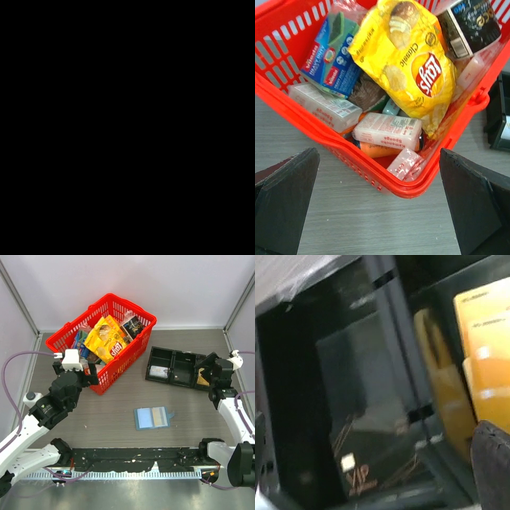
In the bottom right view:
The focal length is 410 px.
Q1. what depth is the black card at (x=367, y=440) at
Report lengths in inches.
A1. Around 12.1 in

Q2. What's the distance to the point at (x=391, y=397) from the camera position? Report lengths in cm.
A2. Around 31.5 cm

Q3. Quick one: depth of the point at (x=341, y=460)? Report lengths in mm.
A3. Around 314 mm

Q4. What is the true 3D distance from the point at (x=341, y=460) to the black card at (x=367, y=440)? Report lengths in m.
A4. Around 0.027 m

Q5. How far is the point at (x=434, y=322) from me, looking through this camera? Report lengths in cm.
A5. Around 29.0 cm

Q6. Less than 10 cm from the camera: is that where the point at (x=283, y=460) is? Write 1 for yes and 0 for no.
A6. 0

